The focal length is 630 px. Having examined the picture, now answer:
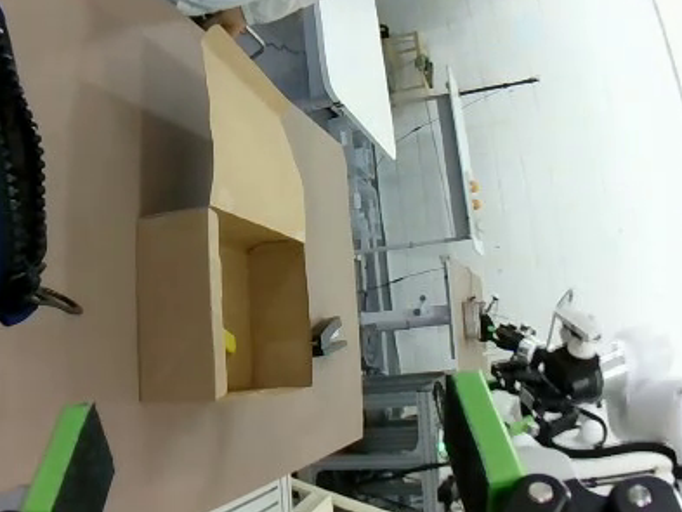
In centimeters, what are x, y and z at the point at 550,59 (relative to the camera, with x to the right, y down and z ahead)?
(154.9, -139.0, 426.0)

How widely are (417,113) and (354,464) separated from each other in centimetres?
241.6

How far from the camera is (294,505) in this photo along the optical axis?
4.667 ft

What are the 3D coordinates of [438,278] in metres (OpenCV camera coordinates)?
(0.609, 0.143, 3.909)

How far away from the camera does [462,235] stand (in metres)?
3.522

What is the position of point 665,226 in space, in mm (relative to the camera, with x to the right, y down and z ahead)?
(2171, -170, 3832)

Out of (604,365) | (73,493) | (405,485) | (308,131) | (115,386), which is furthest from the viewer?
(405,485)

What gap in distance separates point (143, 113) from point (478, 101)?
4076 millimetres

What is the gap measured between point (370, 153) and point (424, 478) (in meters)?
2.223

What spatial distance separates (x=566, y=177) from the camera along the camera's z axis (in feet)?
13.520

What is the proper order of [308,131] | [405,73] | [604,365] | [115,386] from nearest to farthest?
[115,386] → [604,365] → [308,131] → [405,73]

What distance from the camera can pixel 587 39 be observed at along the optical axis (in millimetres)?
4170

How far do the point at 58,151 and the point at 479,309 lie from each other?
8.719ft

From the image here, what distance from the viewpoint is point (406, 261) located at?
3.980 metres

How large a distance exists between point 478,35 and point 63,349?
14.924ft

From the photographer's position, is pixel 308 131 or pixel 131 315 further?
pixel 308 131

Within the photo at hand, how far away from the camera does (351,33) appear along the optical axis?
148.0 cm

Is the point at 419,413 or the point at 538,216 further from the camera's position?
the point at 538,216

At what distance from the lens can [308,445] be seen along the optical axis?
95.2 cm

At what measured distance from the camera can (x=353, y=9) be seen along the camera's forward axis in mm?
1537

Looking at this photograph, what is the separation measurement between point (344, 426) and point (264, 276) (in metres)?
0.437

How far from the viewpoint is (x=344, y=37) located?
1428mm

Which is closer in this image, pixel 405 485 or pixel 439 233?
pixel 405 485
